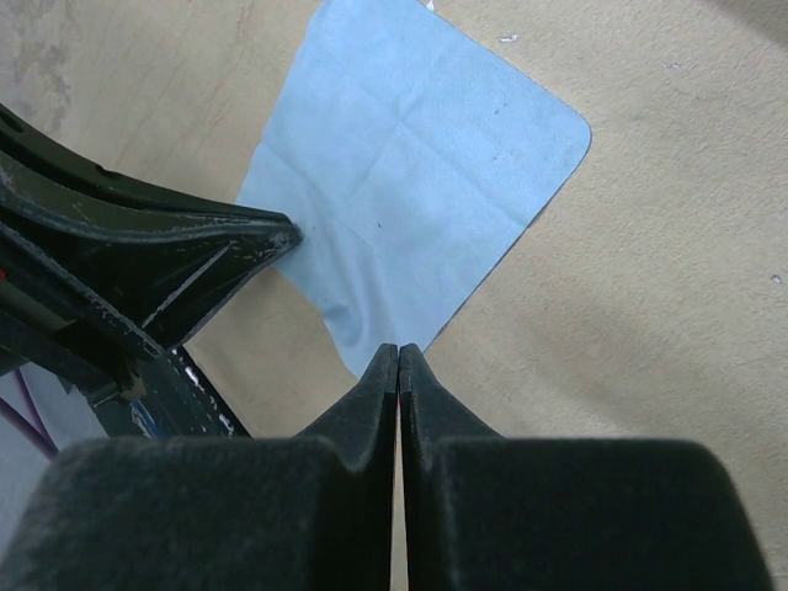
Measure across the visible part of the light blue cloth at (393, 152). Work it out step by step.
True size ≈ 13.6 cm
Edges: (290, 279), (481, 47)
Size in pixels = √((481 − 290)² + (279 − 47)²) = 301 px
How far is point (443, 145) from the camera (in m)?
0.19
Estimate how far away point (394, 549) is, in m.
0.09
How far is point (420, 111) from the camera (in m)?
0.19
